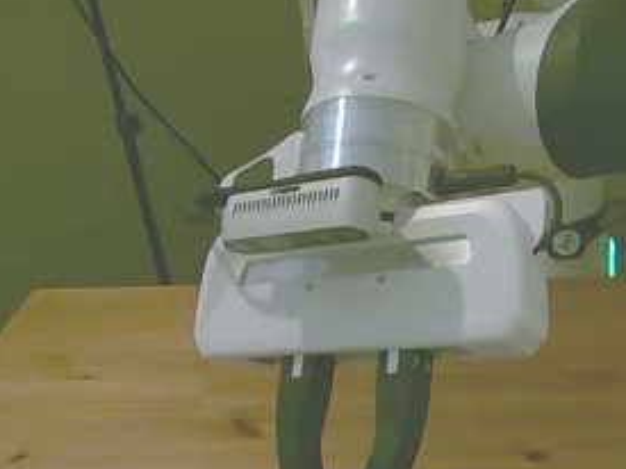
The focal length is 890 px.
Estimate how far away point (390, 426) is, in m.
0.428
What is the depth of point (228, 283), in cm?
49.3
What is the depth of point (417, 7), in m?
0.463
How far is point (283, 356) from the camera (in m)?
0.470
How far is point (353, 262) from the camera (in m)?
0.458
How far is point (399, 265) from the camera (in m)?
0.440
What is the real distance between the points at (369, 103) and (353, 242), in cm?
7.0
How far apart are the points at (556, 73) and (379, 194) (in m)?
0.125
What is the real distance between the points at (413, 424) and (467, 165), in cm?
18.0
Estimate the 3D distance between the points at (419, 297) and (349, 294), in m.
0.042
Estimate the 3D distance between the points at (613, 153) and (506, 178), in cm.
9.1
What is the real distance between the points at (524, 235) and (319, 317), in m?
0.114
